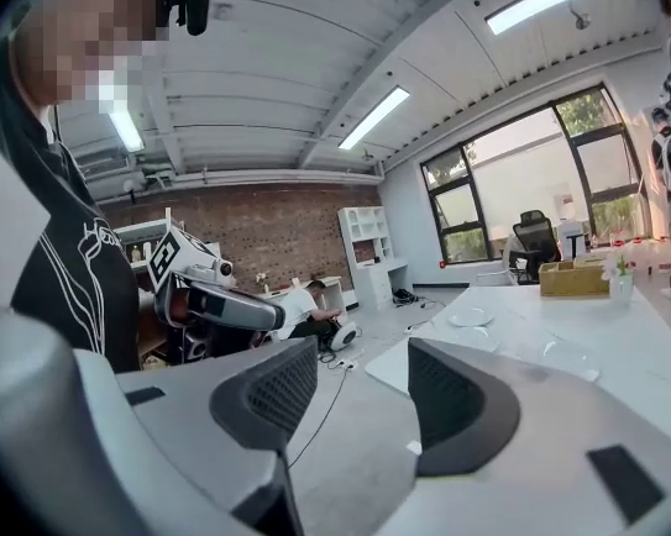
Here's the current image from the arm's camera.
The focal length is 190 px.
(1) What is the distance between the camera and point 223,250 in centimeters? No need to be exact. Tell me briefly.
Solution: Around 275 cm.
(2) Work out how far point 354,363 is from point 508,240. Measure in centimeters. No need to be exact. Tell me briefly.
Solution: Around 207 cm.
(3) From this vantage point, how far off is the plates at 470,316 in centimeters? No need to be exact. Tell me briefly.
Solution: Maybe 53 cm.
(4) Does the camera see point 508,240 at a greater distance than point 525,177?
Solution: no
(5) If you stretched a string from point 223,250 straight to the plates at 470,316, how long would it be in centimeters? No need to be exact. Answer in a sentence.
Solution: It's about 317 cm.
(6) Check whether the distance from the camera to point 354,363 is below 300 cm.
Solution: yes
